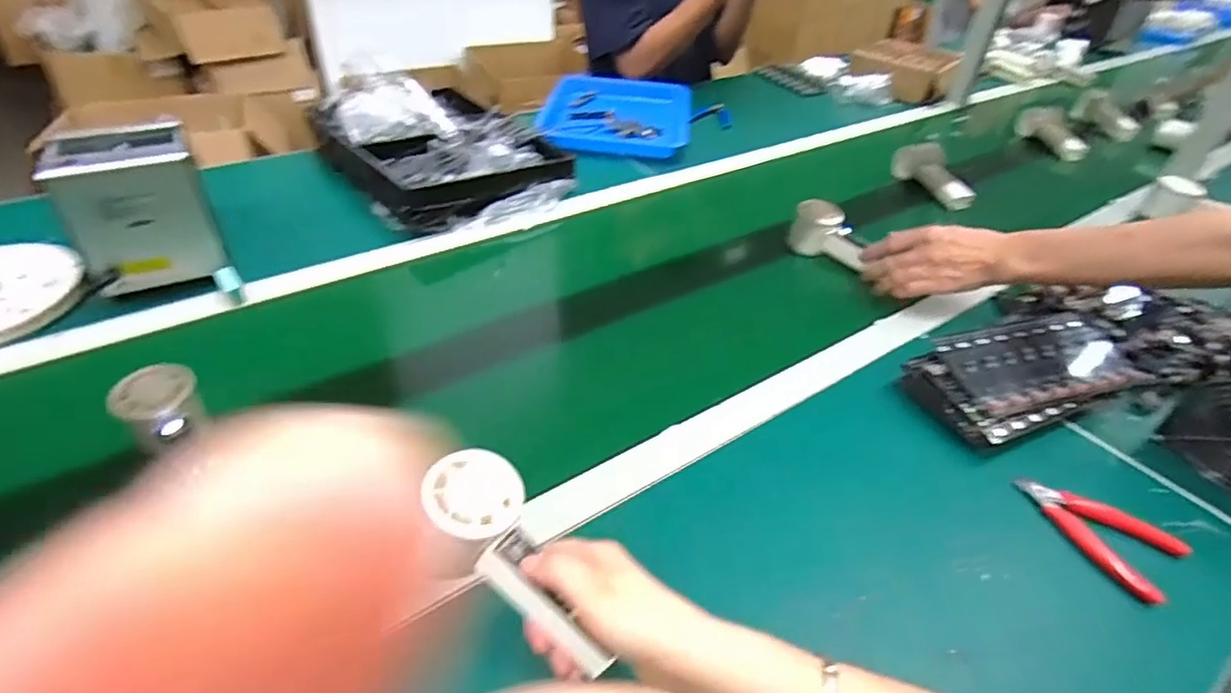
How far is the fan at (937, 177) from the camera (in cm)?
102.8
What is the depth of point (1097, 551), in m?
0.505
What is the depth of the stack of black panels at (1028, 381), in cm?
62.9
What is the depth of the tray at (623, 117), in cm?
117.8
